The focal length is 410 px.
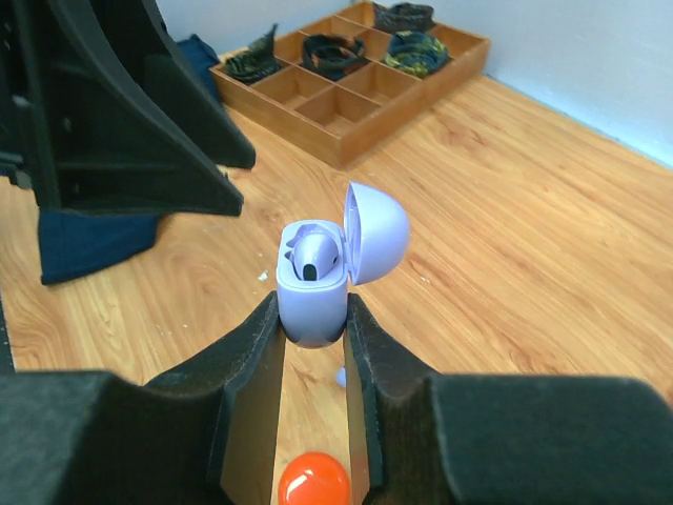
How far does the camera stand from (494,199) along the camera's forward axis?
47.1 centimetres

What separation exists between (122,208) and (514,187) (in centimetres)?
43.2

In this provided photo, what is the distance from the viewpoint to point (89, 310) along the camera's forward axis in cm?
38.9

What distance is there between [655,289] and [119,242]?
538 millimetres

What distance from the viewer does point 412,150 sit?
532mm

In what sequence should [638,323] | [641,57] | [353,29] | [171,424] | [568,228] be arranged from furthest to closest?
1. [353,29]
2. [641,57]
3. [568,228]
4. [638,323]
5. [171,424]

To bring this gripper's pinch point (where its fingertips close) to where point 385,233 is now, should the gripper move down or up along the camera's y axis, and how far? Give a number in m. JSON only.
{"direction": "up", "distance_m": 0.024}

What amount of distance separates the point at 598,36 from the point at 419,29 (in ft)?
0.816

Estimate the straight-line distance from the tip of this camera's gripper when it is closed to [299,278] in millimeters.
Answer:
38

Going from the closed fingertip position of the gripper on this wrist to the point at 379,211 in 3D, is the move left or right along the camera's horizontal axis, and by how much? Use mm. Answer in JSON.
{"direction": "right", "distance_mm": 19}

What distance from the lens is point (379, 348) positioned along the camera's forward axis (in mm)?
93

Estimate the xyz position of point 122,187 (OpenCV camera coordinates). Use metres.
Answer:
(-0.097, -0.029, 0.188)

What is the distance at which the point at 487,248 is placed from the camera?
0.423 meters

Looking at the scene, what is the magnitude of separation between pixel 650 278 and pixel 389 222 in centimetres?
40.7

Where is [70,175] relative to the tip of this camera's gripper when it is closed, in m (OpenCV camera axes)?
(-0.106, -0.052, 0.025)

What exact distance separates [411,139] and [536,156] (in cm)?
16.0

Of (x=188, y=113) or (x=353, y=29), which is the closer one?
(x=188, y=113)

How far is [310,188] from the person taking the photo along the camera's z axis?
0.491 metres

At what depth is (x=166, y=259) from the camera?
1.405ft

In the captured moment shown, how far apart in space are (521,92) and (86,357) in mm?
691

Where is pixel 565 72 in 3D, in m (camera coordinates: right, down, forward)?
(0.330, -0.253, 0.577)

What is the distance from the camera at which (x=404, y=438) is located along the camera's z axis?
4.8 centimetres

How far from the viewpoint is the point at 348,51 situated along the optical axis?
591 mm

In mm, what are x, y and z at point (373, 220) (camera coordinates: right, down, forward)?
(11, -8, 110)

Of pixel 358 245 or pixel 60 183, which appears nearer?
pixel 358 245

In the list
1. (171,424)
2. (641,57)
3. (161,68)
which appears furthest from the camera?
(641,57)

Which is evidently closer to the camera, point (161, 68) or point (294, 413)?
point (161, 68)
